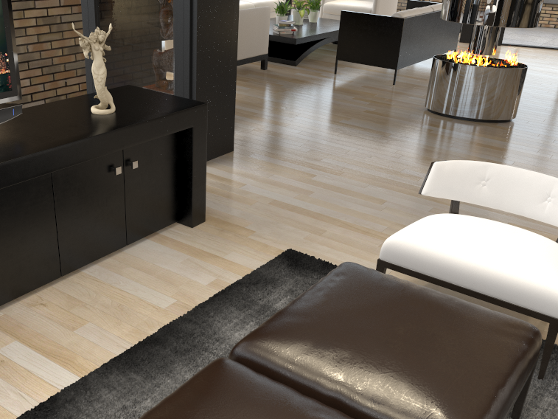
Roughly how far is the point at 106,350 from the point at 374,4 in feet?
29.0

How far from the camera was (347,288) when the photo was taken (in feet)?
7.95

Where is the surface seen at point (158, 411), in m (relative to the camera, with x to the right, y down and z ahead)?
(-0.34, 0.56, 1.76)

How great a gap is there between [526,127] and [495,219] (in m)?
2.49

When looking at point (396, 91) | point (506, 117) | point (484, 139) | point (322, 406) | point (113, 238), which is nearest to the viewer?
point (322, 406)

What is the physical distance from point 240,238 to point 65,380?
5.02 feet

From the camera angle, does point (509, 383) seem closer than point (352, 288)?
Yes

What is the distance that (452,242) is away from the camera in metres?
2.92

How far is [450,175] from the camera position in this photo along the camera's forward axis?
3245 mm

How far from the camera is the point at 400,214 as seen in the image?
14.2ft

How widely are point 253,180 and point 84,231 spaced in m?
1.69

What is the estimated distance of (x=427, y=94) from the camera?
682 cm

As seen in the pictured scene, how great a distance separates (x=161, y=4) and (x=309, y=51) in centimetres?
467

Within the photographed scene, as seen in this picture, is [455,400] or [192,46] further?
[192,46]

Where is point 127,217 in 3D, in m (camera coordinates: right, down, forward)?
(-0.83, 0.05, 3.53)

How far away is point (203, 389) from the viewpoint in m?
1.84

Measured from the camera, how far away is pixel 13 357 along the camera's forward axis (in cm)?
264

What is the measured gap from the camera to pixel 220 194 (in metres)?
4.44

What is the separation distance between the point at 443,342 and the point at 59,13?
279 cm

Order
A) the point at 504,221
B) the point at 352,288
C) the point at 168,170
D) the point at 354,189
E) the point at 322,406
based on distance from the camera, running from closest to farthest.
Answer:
1. the point at 322,406
2. the point at 352,288
3. the point at 168,170
4. the point at 504,221
5. the point at 354,189

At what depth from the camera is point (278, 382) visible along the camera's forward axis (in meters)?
1.94

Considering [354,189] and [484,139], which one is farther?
[484,139]

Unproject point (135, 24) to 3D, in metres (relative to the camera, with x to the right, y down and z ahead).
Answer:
(-0.91, -1.17, 4.17)
